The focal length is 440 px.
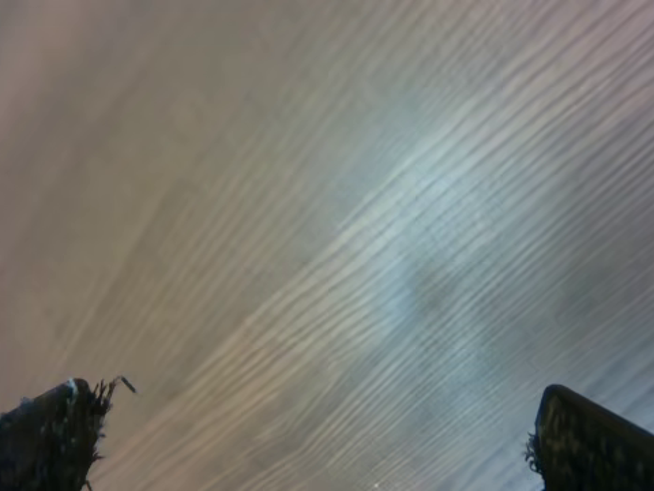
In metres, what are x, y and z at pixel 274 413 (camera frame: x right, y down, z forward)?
(-0.038, 0.120, 0.316)

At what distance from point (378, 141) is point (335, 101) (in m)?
0.040

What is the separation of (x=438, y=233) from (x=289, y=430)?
0.172 meters

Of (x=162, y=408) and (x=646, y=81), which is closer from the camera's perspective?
(x=646, y=81)

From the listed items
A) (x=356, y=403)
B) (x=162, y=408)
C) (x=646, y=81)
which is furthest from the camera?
(x=162, y=408)

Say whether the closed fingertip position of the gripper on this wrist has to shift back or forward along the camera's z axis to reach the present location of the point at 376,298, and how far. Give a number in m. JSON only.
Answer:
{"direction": "forward", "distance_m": 0.191}

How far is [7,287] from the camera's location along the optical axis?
0.417 meters

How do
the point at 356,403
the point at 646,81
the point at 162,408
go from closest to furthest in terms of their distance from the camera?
the point at 646,81, the point at 356,403, the point at 162,408

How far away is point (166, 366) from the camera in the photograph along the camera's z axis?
349 millimetres

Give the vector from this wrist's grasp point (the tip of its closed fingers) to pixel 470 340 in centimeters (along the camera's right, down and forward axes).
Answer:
(8.7, 2.3, 17.1)

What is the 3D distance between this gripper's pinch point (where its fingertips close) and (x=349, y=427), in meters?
0.220

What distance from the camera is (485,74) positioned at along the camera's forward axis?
25.8 centimetres

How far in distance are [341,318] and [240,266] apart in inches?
3.31

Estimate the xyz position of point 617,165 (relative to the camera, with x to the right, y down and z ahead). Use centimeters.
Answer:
(15.6, -4.3, 23.6)

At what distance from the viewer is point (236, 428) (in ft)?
1.075

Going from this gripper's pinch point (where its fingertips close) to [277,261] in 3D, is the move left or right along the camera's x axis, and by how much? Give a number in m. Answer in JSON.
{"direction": "left", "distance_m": 0.034}

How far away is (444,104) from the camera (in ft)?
0.877

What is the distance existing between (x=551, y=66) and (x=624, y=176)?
2.86 inches

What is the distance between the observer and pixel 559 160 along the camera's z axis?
0.807ft

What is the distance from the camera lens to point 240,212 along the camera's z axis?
1.053 feet

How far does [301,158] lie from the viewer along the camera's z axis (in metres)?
0.303

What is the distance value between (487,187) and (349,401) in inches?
6.42

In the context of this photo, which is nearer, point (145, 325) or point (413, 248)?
point (413, 248)

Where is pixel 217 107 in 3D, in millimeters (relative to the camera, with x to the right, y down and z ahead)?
(-81, -102, 326)

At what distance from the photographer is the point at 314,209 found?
0.300 meters

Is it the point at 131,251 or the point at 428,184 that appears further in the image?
the point at 131,251
